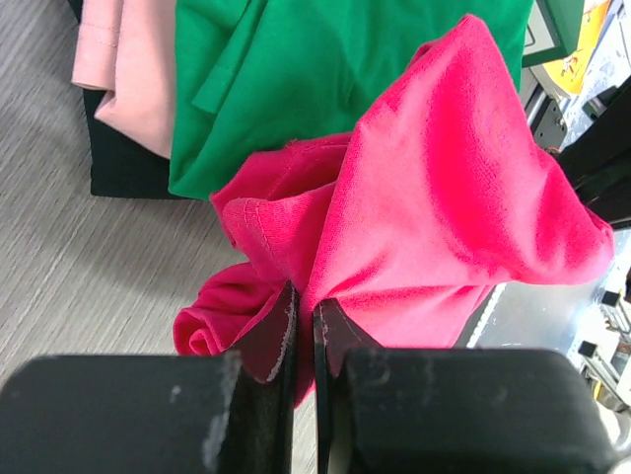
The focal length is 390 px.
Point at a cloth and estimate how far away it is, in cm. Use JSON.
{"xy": [125, 54], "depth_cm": 16.5}
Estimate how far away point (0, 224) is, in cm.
20.5
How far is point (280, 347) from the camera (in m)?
0.083
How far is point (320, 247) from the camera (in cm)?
12.3
